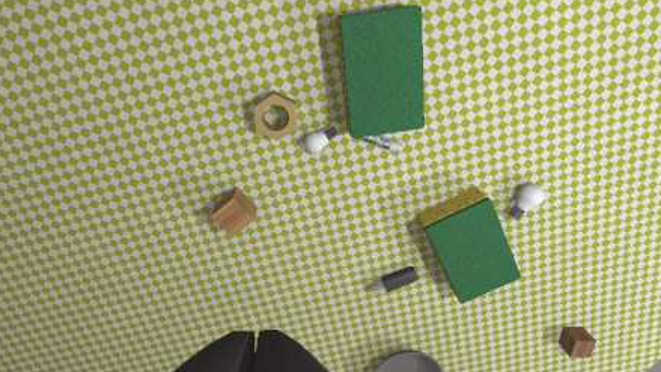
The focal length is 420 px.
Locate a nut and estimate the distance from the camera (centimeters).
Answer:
(274, 128), 40.1 centimeters

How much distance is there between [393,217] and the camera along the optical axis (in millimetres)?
464

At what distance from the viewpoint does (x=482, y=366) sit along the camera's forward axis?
561mm

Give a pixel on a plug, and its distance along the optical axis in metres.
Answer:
(395, 280), 0.479 metres

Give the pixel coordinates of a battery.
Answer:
[383,143]

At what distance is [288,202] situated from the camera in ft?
1.46

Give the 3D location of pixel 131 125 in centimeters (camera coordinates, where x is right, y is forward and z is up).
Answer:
(-19.3, 39.7, 5.8)

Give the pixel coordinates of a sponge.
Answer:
[381, 70]

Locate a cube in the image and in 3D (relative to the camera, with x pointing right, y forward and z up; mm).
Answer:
(234, 211), at (-96, 409, -25)

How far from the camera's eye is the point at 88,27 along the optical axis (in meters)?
0.36

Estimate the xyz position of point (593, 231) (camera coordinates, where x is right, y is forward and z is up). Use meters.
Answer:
(0.295, 0.496, -0.051)

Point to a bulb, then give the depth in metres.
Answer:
(319, 139), 0.404 metres

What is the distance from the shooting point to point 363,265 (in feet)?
1.59

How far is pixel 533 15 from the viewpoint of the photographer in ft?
1.31

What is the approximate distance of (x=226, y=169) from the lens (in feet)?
1.39

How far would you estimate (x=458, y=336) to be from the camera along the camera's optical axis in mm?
538
